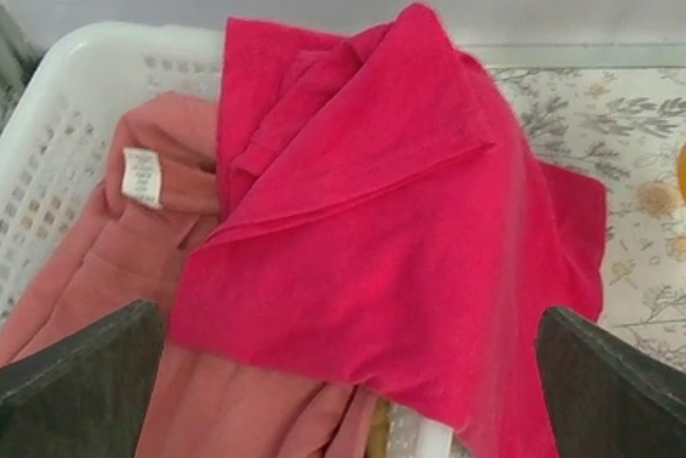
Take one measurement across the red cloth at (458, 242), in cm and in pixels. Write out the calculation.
Actual size ≈ 24.1 cm
Opposite edges: (221, 188), (597, 275)
Apparent size = √((597 − 221)² + (275 − 188)²) = 386 px
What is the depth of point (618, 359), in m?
0.108
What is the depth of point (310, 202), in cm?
35.3
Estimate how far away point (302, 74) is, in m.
0.370
